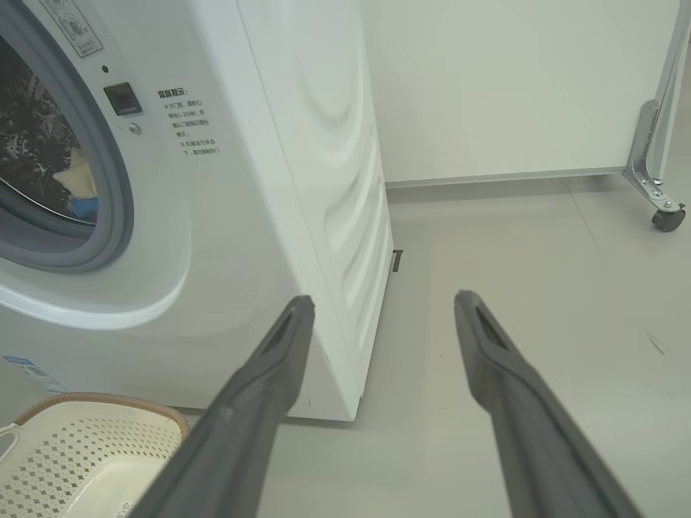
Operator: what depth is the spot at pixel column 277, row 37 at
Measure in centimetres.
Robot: About 29.5 cm.
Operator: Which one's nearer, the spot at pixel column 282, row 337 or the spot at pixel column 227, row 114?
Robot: The spot at pixel column 282, row 337.
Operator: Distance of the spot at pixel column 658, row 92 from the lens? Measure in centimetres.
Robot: About 67.3 cm.
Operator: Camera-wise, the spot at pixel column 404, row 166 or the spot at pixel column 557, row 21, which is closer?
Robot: The spot at pixel column 557, row 21.
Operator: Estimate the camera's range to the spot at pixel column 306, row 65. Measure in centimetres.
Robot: About 34.6 cm.
